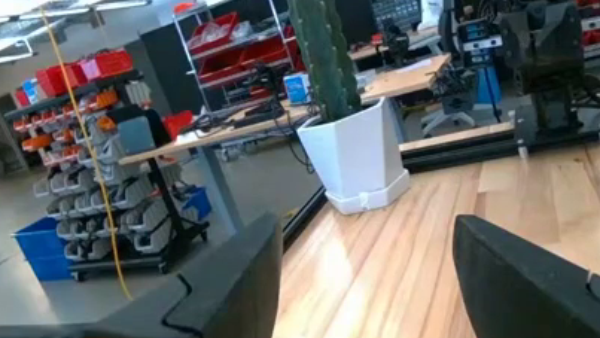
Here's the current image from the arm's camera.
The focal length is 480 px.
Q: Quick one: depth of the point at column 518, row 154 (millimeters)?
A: 702
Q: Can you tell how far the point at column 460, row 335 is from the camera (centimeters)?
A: 38.6
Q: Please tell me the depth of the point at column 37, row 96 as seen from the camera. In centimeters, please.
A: 313.2
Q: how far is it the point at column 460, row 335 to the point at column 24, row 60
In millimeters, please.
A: 5879
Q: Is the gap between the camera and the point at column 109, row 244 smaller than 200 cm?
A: No.
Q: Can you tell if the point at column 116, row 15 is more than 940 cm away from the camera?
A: No.
